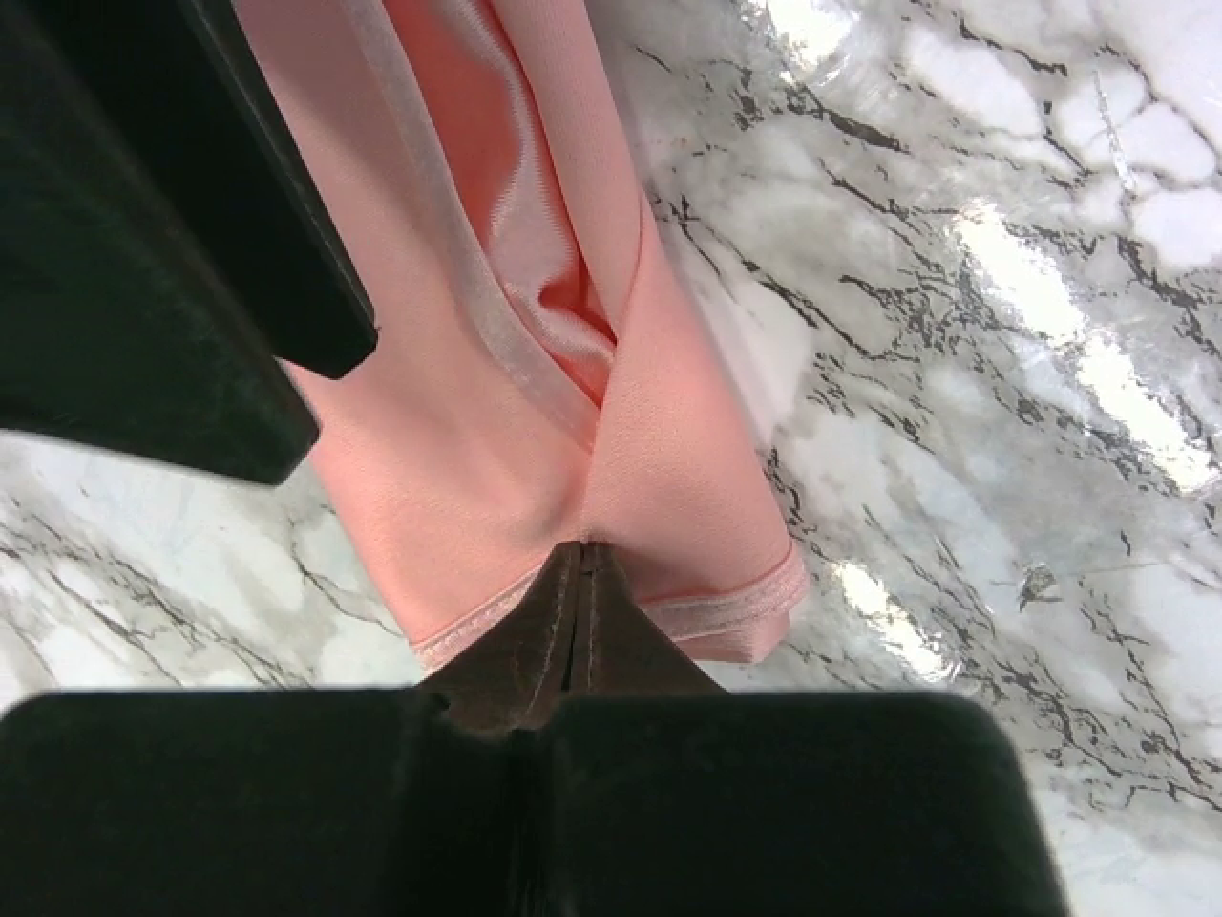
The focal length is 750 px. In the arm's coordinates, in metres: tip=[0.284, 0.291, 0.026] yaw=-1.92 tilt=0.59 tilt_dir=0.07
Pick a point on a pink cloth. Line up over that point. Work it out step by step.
Pink cloth: at (541, 400)
Where the gripper would land: (600, 539)
Offset right in the image ≈ -0.008 m
Offset up in the image ≈ 0.033 m
Image right, in the arm's axes = (cos(yaw), sin(yaw)) = (cos(-1.92), sin(-1.92)) = (-0.342, -0.940)
Image up, in the arm's axes = (-sin(yaw), cos(yaw)) = (0.940, -0.342)
Move = offset right × image right + offset up × image up = -0.008 × (-0.342, -0.940) + 0.033 × (0.940, -0.342) = (0.034, -0.004) m
New position = tip + move = (0.284, 0.291) + (0.034, -0.004) = (0.318, 0.287) m
Distance to move = √(0.034² + (-0.004)²) = 0.034 m
Lined up already (within 0.02 m)? 0.034 ≥ 0.02, so no
